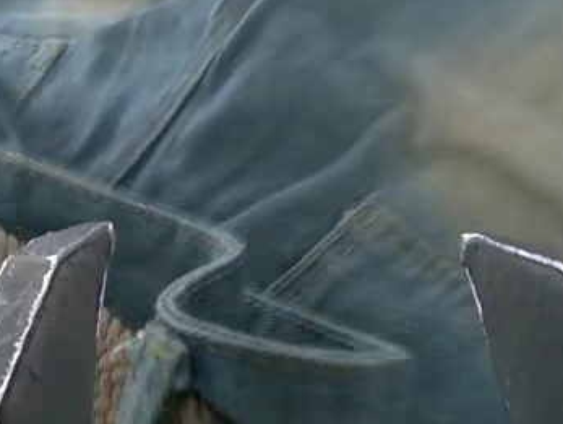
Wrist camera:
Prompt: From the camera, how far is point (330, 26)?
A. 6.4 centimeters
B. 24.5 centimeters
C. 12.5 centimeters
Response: B

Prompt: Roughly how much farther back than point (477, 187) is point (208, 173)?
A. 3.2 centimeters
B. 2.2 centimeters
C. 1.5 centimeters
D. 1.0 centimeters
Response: A

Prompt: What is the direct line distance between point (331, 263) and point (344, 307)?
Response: 1.5 centimeters.

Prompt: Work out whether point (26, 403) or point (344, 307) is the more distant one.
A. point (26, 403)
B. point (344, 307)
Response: B

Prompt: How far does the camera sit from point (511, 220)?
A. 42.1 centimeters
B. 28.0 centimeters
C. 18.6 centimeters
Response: C

